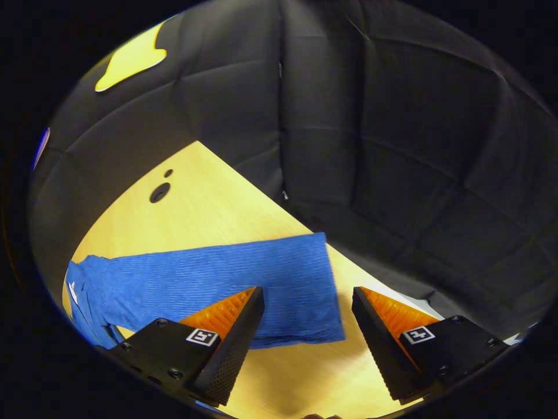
1. Depth reading at the surface at x=266, y=269 (centimetres)?
18.3 cm
2. the camera and the surface at x=313, y=132 less than 23 cm apart? Reply YES or NO.
NO
3. Please tell me the depth of the surface at x=185, y=195 as seen from the camera. Measure in centimetres.
29.8 cm
4. Less than 71 cm from the camera: is that where the surface at x=354, y=106 is? Reply YES or NO.
YES
5. distance camera the surface at x=304, y=259
Measure in centimetres.
18.2 cm
